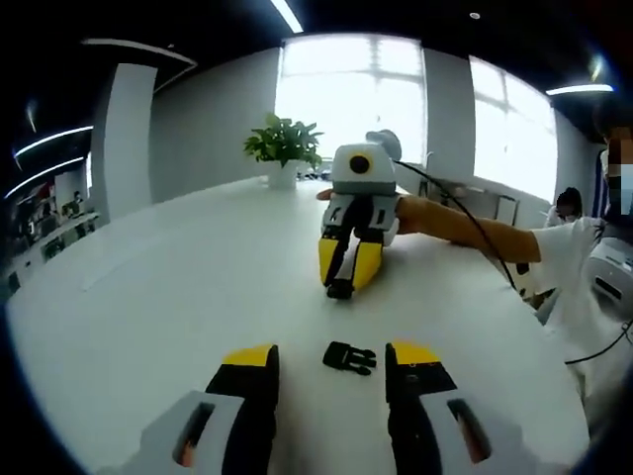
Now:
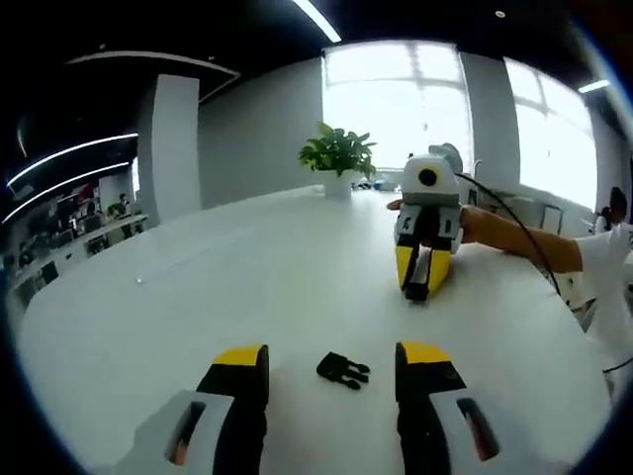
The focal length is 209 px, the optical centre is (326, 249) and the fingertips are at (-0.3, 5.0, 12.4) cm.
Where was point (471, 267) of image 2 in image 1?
[411, 259]
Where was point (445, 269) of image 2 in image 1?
[377, 262]
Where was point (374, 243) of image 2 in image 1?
[314, 235]
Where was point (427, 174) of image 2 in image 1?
[359, 161]
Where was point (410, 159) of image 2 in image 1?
[341, 146]
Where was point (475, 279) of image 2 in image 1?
[416, 271]
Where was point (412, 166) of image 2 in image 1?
[343, 153]
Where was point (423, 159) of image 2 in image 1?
[355, 145]
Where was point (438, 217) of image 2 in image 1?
[372, 207]
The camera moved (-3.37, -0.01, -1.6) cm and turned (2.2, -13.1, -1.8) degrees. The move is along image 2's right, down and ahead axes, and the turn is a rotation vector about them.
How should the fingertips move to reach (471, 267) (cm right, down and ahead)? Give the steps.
Same point in image 1: (411, 259)
Lens distortion: too large to triangulate
Depth by eye: about 24.1 cm
Right of the camera: about 20.3 cm
Down from the camera: about 2.5 cm
From the fingertips = (right, down, depth) - fingertips = (20.3, 2.5, 24.1) - (-0.3, 5.0, 12.4) = (20.6, -2.5, 11.7) cm
Between the fingers? no
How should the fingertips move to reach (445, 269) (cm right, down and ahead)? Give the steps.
Same point in image 1: (377, 262)
Lens distortion: too large to triangulate
Depth by eye: about 19.0 cm
Right of the camera: about 12.3 cm
Down from the camera: about 2.1 cm
From the fingertips = (right, down, depth) - fingertips = (12.3, 2.1, 19.0) - (-0.3, 5.0, 12.4) = (12.6, -2.9, 6.6) cm
Between the fingers? no
